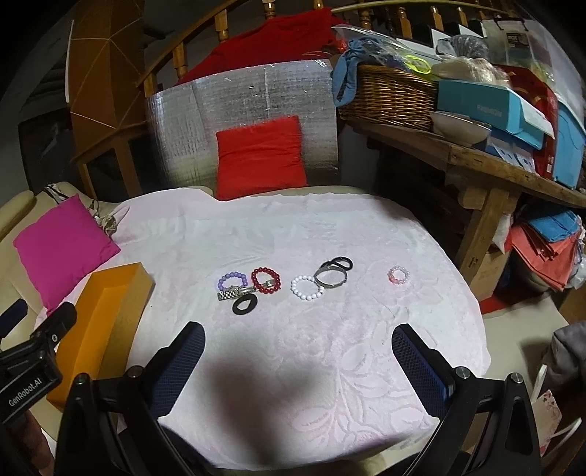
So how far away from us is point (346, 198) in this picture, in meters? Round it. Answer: 0.72 m.
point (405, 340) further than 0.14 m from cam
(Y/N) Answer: N.
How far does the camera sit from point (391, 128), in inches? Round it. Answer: 21 in.
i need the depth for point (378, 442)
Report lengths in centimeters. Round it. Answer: 21 cm.
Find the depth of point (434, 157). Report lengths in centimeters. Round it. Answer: 40 cm.
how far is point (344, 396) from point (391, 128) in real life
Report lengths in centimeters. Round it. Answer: 67 cm.
